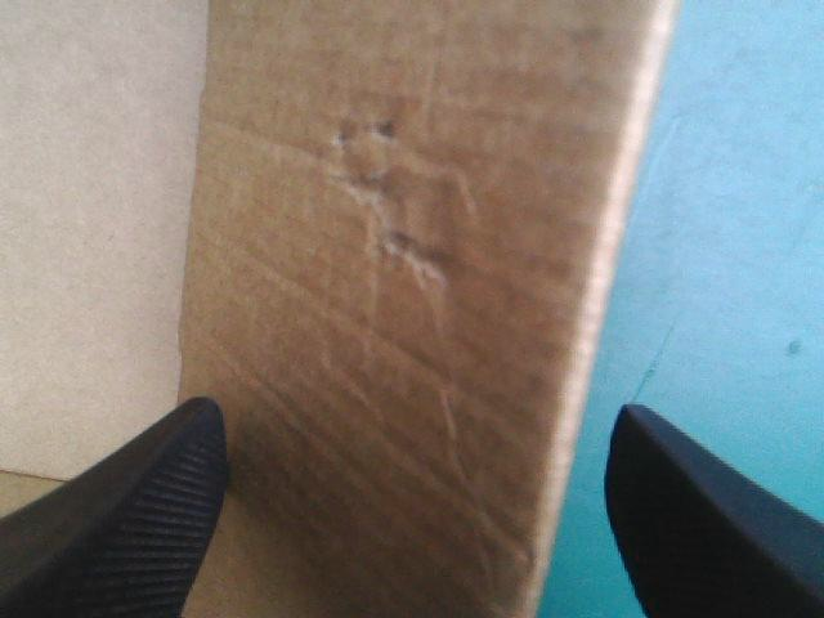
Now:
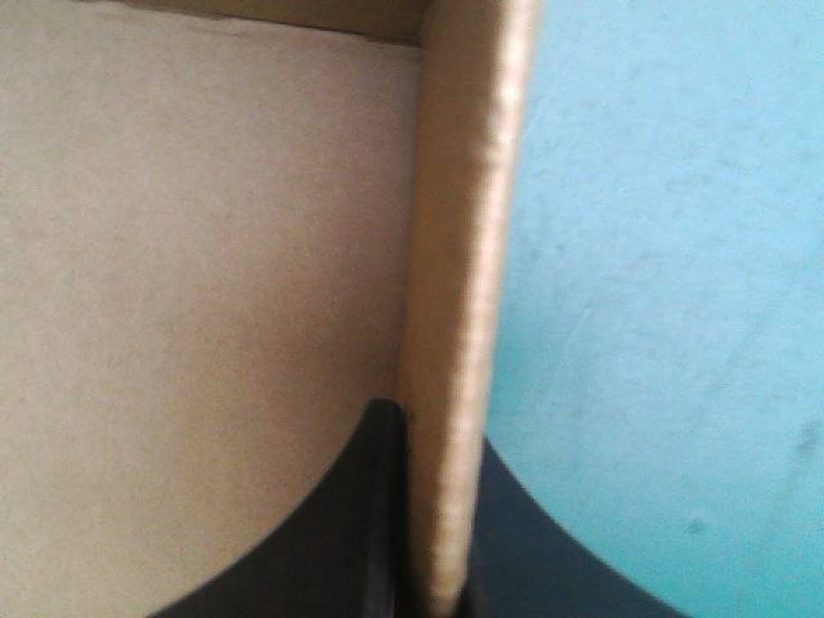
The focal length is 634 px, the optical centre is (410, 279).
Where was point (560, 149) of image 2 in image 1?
out of view
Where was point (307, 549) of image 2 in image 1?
on the gripper
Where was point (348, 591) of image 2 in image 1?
on the gripper
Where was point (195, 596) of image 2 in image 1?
on the gripper
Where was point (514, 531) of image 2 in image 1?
on the gripper
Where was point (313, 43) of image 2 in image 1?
out of view
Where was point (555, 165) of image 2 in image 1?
out of view
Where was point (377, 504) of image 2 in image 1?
on the gripper
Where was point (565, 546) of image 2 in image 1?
on the gripper
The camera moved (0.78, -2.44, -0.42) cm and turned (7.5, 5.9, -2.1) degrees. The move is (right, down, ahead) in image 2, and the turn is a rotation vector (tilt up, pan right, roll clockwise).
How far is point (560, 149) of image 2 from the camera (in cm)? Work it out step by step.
Match in image 1: out of view, so can't triangulate
Estimated depth ~ 15.7 cm
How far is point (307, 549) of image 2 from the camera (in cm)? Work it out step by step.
Match in image 1: it moves with the camera, so can't triangulate
Estimated depth ~ 7.2 cm
